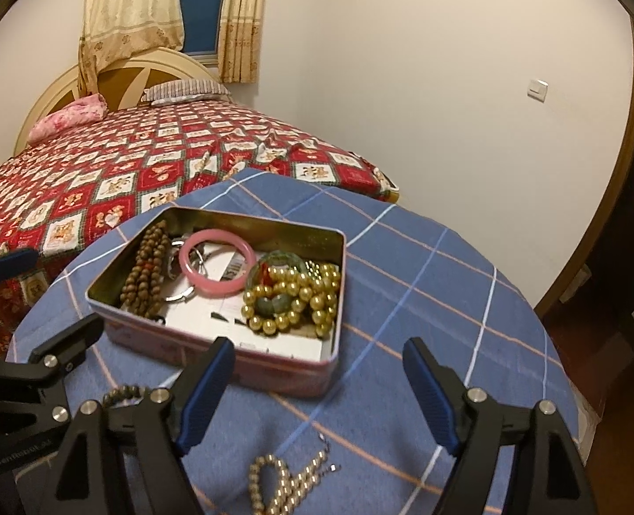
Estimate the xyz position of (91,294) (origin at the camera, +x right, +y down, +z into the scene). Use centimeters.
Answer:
(-18.1, 2.7, 15.9)

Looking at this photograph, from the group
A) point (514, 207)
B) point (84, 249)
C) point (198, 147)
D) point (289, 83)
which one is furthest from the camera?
point (289, 83)

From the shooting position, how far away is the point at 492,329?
0.237 m

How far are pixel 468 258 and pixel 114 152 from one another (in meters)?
0.887

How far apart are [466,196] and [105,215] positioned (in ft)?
4.607

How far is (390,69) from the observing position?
4.225ft

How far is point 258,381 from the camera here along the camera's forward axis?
163 millimetres

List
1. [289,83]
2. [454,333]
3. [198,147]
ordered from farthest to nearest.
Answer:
[289,83] > [198,147] > [454,333]

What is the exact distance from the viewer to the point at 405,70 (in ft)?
3.974

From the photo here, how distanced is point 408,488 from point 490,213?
1296mm

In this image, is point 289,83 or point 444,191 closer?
point 444,191

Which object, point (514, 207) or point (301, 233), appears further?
point (514, 207)

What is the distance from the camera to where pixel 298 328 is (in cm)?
21.7

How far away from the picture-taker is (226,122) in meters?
0.847

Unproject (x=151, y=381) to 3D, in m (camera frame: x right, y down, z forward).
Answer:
(-0.124, 0.091, 0.158)

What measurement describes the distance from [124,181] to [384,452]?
1.773ft

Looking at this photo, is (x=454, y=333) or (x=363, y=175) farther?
(x=363, y=175)

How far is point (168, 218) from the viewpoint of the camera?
0.870 feet

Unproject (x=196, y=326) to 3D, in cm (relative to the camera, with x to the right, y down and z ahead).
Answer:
(-10.1, 5.7, 20.4)

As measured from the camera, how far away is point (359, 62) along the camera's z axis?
1456 mm

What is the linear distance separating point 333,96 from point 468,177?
121.3 centimetres

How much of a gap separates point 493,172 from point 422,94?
0.580 meters

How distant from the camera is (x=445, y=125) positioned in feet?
3.789
